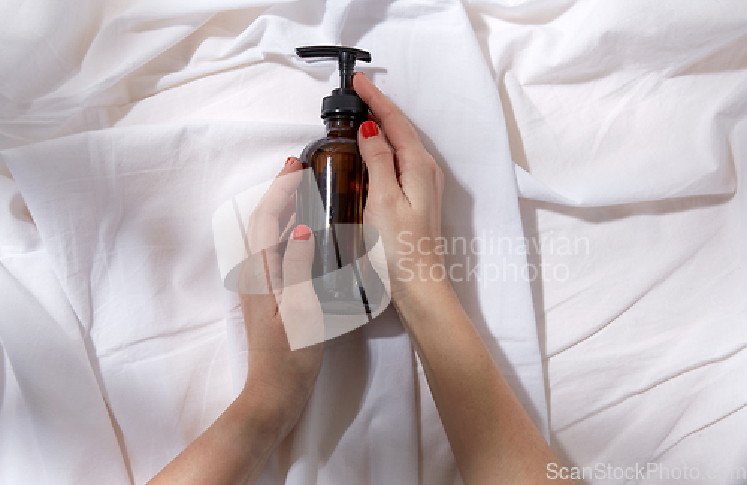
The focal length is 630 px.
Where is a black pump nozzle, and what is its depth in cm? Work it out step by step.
Location: (345, 79)
Opposite edges: (329, 45), (351, 115)
Apparent size = √((351 − 329)² + (115 − 45)²) = 73 px
Physical size ≈ 5.4 cm
Depth = focal length × physical size ÷ apparent size = 630 × 5.4 ÷ 73 = 46.6 cm
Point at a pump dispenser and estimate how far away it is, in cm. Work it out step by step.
Location: (338, 196)
Opposite edges: (332, 47), (344, 312)
Apparent size = √((344 − 332)² + (312 − 47)²) = 265 px
Physical size ≈ 19.4 cm
Depth = focal length × physical size ÷ apparent size = 630 × 19.4 ÷ 265 = 46.1 cm
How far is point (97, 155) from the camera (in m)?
0.493
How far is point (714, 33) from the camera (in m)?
0.507
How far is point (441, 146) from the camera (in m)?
0.509
